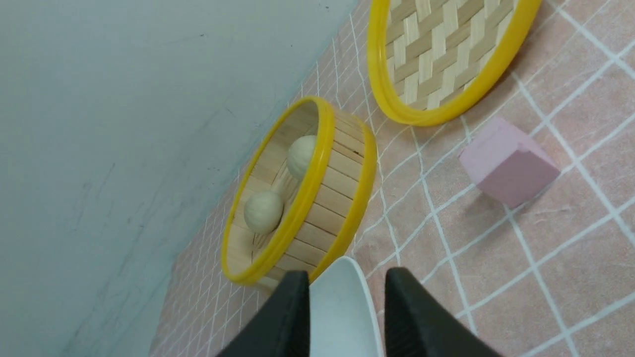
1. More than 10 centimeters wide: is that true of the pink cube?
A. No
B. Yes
A
